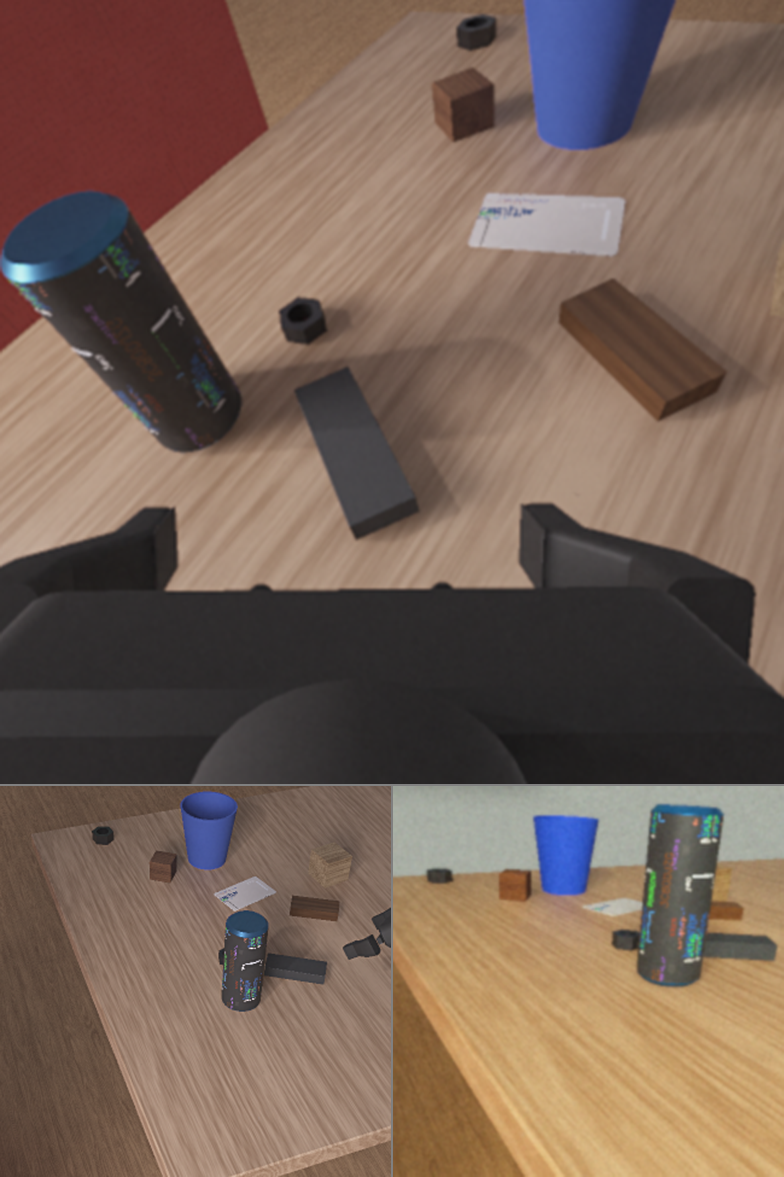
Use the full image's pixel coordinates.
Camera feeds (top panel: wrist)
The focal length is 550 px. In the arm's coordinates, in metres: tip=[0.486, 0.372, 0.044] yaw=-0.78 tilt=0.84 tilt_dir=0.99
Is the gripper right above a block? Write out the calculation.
Block: pixel (356, 454)
Spot straight below the gripper: (394, 619)
Offset right in the picture ≈ -0.010 m
Offset up in the picture ≈ 0.069 m
Picture right, in the arm's axes = (cos(yaw), sin(yaw)) = (cos(-0.78), sin(-0.78)) = (0.711, -0.703)
Picture up, in the arm's axes = (-sin(yaw), cos(yaw)) = (0.703, 0.711)
Move = offset right · picture right + offset up · picture up = -0.010 · (0.711, -0.703) + 0.069 · (0.703, 0.711) = (0.041, 0.056) m
New position = tip + move = (0.486, 0.372) + (0.041, 0.056) = (0.527, 0.428) m
Length of the move = √(0.041² + 0.056²) = 0.069 m
Lined up (within 0.02 m)? 0.069 ≥ 0.02, so no
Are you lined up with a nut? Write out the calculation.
Nut: pixel (301, 312)
Spot straight below the gripper: (394, 619)
Offset right in the picture ≈ -0.045 m
Offset up in the picture ≈ 0.179 m
Picture right, in the arm's axes = (cos(yaw), sin(yaw)) = (cos(-0.78), sin(-0.78)) = (0.711, -0.703)
Picture up, in the arm's axes = (-sin(yaw), cos(yaw)) = (0.703, 0.711)
Move = offset right · picture right + offset up · picture up = -0.045 · (0.711, -0.703) + 0.179 · (0.703, 0.711) = (0.094, 0.159) m
New position = tip + move = (0.486, 0.372) + (0.094, 0.159) = (0.580, 0.531) m
Length of the move = √(0.094² + 0.159²) = 0.185 m
Lined up (within 0.02 m)? 0.185 ≥ 0.02, so no
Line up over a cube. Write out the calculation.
Cube: pixel (465, 103)
Spot straight below the gripper: (394, 619)
Offset right in the picture ≈ 0.080 m
Offset up in the picture ≈ 0.345 m
Picture right, in the arm's axes = (cos(yaw), sin(yaw)) = (cos(-0.78), sin(-0.78)) = (0.711, -0.703)
Picture up, in the arm's axes = (-sin(yaw), cos(yaw)) = (0.703, 0.711)
Move = offset right · picture right + offset up · picture up = 0.080 · (0.711, -0.703) + 0.345 · (0.703, 0.711) = (0.299, 0.189) m
New position = tip + move = (0.486, 0.372) + (0.299, 0.189) = (0.785, 0.561) m
Length of the move = √(0.299² + 0.189²) = 0.354 m
Lined up before the move (within 0.02 m)? 0.354 ≥ 0.02, so no
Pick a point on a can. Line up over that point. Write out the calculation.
Can: pixel (123, 316)
Spot straight below the gripper: (394, 619)
Offset right in the picture ≈ -0.089 m
Offset up in the picture ≈ 0.094 m
Picture right, in the arm's axes = (cos(yaw), sin(yaw)) = (cos(-0.78), sin(-0.78)) = (0.711, -0.703)
Picture up, in the arm's axes = (-sin(yaw), cos(yaw)) = (0.703, 0.711)
Move = offset right · picture right + offset up · picture up = -0.089 · (0.711, -0.703) + 0.094 · (0.703, 0.711) = (0.003, 0.129) m
New position = tip + move = (0.486, 0.372) + (0.003, 0.129) = (0.489, 0.501) m
Length of the move = √(0.003² + 0.129²) = 0.129 m
Lined up before the move (within 0.02 m)? 0.129 ≥ 0.02, so no
